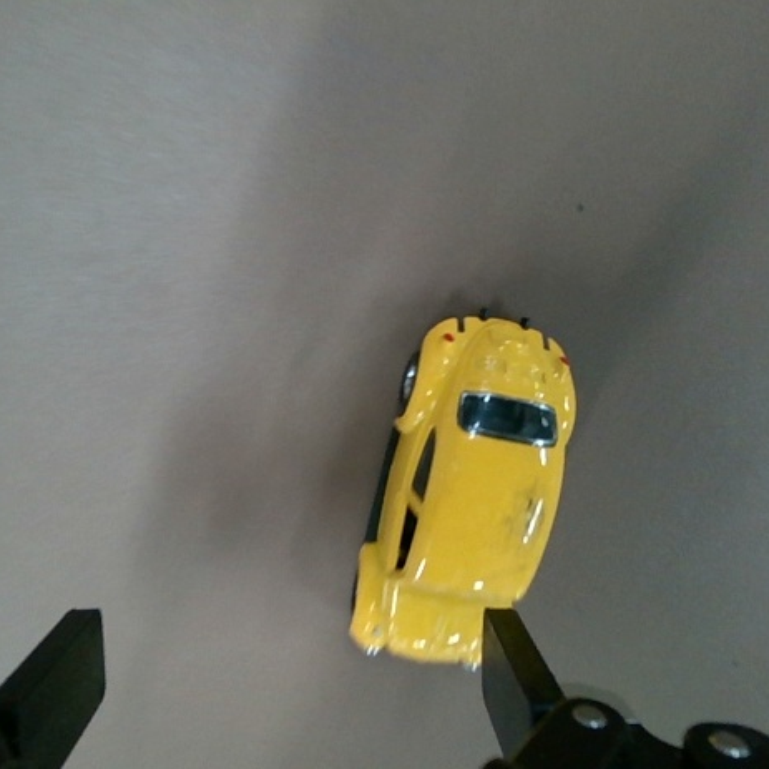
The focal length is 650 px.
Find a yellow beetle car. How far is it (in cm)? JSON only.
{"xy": [472, 469], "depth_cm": 16.4}
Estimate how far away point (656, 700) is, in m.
0.229
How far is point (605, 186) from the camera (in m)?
0.180
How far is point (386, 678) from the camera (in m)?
0.222
